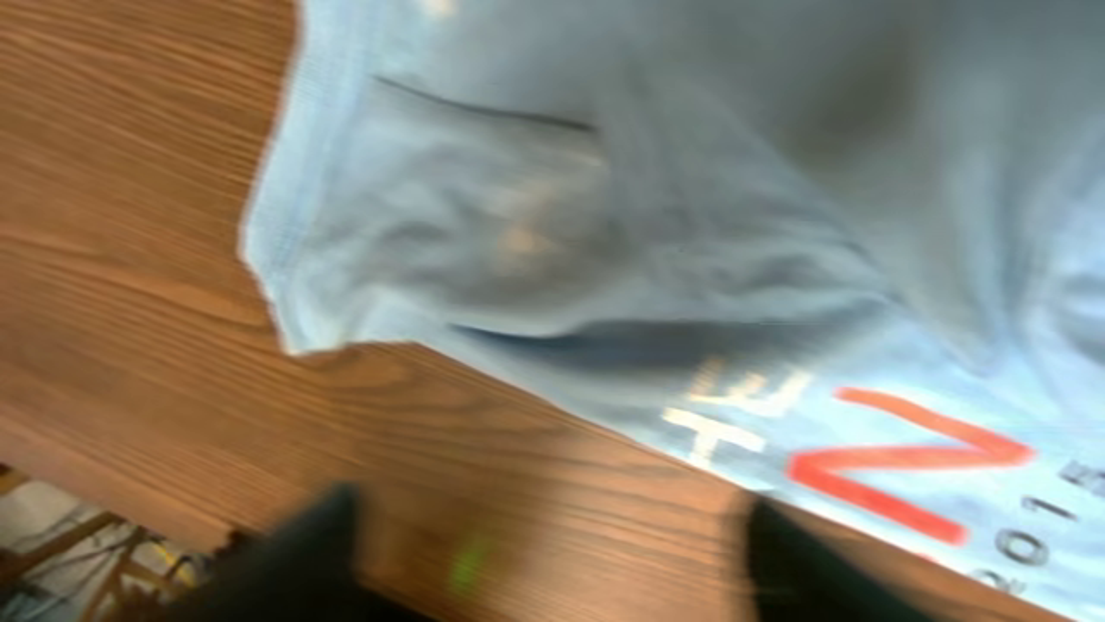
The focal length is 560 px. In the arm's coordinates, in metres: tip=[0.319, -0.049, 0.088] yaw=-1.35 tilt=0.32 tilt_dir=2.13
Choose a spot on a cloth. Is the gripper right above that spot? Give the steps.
Cloth: at (727, 213)
Where the gripper would land: (646, 264)
Gap right in the picture ≈ 0.021 m
Gap up in the picture ≈ 0.020 m
Picture right, in the arm's axes = (cos(yaw), sin(yaw)) = (cos(-1.35), sin(-1.35)) = (0.219, -0.976)
Picture up, in the arm's axes = (-sin(yaw), cos(yaw)) = (0.976, 0.219)
Move = gap right × picture right + gap up × picture up = 0.021 × (0.219, -0.976) + 0.020 × (0.976, 0.219) = (0.024, -0.016) m
New position = tip + move = (0.319, -0.049) + (0.024, -0.016) = (0.343, -0.065) m
Length of the move = √(0.024² + (-0.016)²) = 0.029 m
Lined up (within 0.02 m)? 0.029 ≥ 0.02, so no
